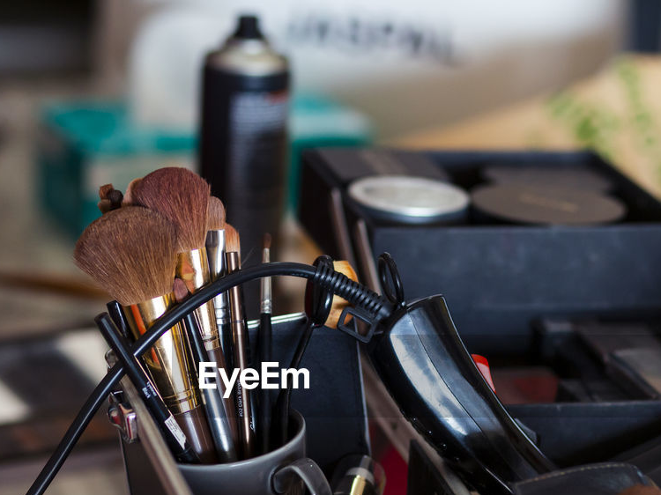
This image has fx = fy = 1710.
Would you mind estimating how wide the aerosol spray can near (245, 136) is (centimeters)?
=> Around 6.6 centimeters, I'd say.
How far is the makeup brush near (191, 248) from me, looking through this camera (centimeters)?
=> I'd say 87.7 centimeters.
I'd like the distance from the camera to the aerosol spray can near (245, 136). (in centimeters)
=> It's roughly 131.2 centimeters from the lens.
